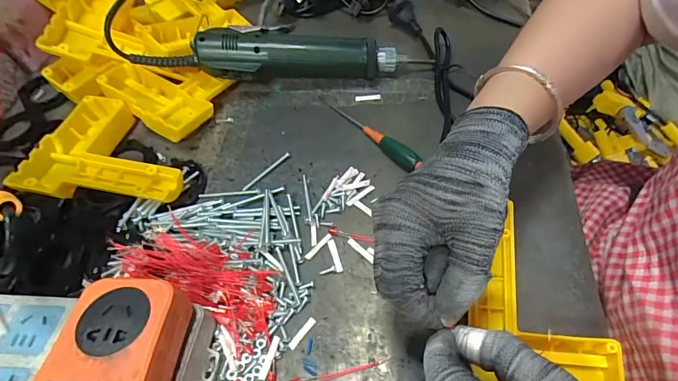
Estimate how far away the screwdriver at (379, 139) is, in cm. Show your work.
Edge pixels: (327, 103), (415, 169)
Physical size across the line of sight ≈ 11.2 cm
Size in pixels = √((415 - 327)² + (169 - 103)²) = 110 px
Focal length ≈ 390 px
Depth = focal length × physical size / size in pixels = 390 × 11.2 / 110 = 39.7 cm
